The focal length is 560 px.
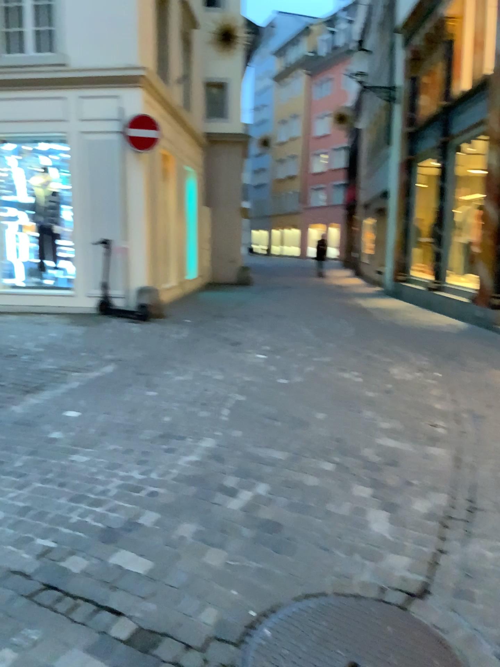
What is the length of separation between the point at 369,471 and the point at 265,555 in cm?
101

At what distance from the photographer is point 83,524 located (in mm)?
2502

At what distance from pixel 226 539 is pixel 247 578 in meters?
0.27

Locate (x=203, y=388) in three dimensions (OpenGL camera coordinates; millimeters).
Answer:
(-380, -515, -4617)

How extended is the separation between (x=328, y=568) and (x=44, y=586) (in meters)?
1.09

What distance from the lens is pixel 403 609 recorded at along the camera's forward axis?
2.01 m

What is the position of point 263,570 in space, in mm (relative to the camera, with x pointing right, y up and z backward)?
(56, -969, -2207)

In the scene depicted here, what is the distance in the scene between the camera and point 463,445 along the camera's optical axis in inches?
138

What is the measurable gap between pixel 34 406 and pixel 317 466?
2.30 m

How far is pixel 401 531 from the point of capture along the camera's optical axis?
2.50 meters

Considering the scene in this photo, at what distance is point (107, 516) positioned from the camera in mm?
2564

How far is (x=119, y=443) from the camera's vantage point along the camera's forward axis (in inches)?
136

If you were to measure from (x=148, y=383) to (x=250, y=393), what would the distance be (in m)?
0.93

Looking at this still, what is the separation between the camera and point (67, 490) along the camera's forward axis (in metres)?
2.83

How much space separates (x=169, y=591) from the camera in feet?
6.78

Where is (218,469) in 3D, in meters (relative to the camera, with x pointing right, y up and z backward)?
(-0.17, -0.79, -3.09)

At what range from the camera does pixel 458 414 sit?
13.4 feet
